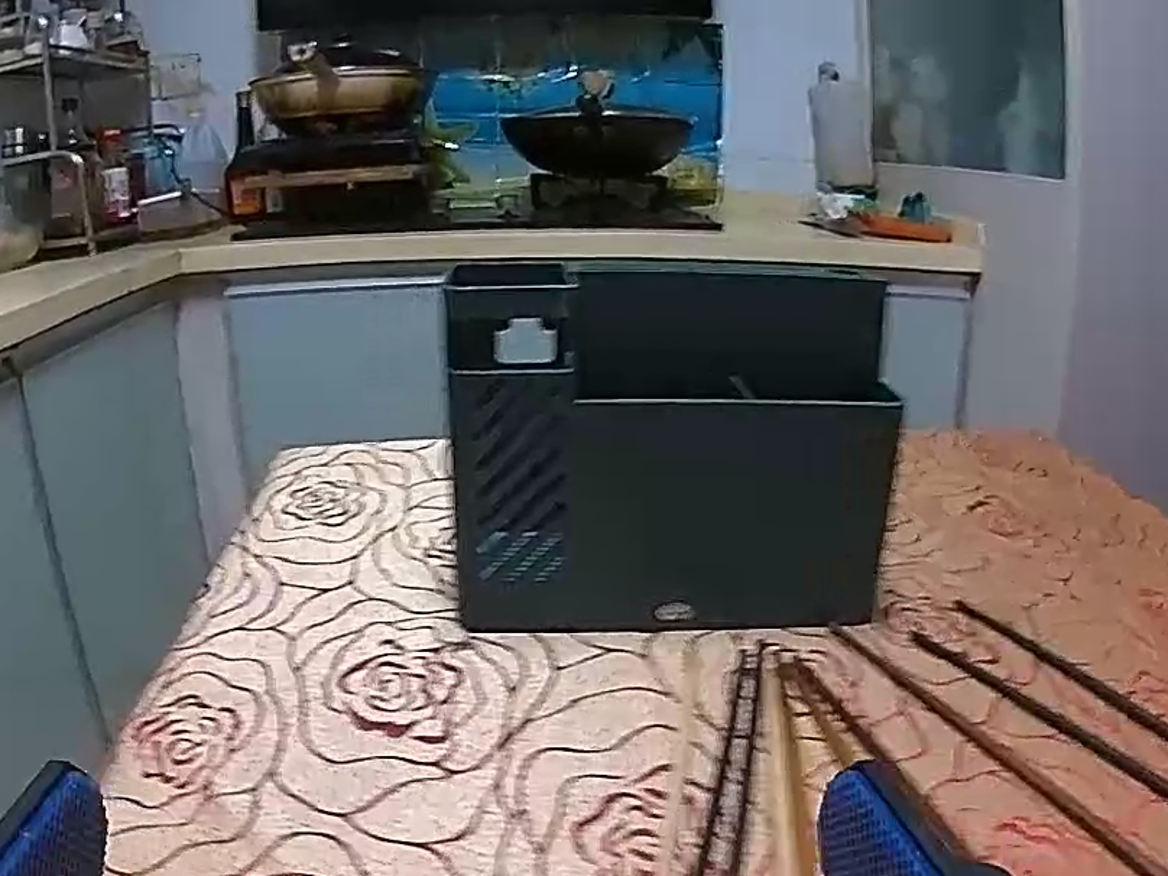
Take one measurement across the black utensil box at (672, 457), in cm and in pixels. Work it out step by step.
Real size ≈ 16.7 cm
Edges: (672, 266), (672, 626)
Apparent size = 626 - 266 = 360 px
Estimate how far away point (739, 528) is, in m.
0.39
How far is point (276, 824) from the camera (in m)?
0.30
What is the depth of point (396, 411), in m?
1.29
